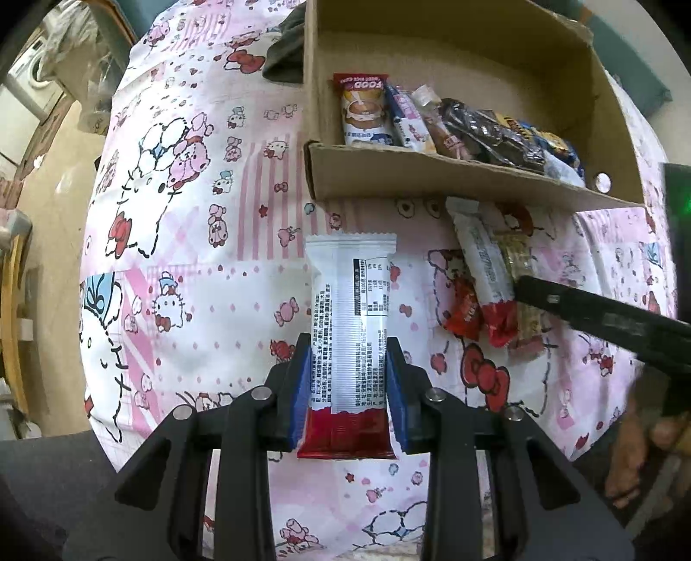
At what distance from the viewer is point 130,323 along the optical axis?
140 mm

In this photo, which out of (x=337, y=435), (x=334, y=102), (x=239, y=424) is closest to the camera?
(x=239, y=424)

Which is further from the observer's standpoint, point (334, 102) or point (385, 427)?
point (334, 102)

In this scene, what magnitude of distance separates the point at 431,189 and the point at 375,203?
0.142ft

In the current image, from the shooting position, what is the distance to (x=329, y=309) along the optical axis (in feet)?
0.364

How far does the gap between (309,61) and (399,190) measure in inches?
3.68

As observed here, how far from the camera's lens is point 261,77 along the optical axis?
0.193 meters

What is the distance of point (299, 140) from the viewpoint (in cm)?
18.2

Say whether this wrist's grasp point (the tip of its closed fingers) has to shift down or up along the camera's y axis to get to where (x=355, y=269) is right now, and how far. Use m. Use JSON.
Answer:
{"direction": "up", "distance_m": 0.038}

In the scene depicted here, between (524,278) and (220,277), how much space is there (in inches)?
7.93

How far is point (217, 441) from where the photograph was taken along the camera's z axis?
2.47 inches

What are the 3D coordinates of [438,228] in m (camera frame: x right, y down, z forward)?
(0.065, -0.035, 0.181)

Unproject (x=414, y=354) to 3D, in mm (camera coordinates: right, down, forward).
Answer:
(43, 49, 160)

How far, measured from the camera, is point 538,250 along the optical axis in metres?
0.186

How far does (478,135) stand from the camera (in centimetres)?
15.3

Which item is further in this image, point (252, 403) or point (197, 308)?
point (197, 308)

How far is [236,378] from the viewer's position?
0.476 feet

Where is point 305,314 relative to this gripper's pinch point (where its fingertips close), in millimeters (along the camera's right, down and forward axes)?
(-24, -12, 27)

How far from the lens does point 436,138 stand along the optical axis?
16.0 cm

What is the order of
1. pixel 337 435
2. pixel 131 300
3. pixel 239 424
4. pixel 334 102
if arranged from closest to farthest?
pixel 239 424, pixel 337 435, pixel 131 300, pixel 334 102

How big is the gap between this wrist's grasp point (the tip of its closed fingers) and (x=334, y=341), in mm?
25

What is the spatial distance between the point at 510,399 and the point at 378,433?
0.407 ft

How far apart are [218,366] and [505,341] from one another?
180 millimetres

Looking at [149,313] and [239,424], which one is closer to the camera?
[239,424]

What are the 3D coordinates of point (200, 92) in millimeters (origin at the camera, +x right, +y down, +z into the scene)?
(-145, -183, 186)

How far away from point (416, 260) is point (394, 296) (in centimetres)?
3.0

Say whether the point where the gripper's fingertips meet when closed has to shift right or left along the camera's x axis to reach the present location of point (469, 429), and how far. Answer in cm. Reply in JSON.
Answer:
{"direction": "right", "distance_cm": 3.5}
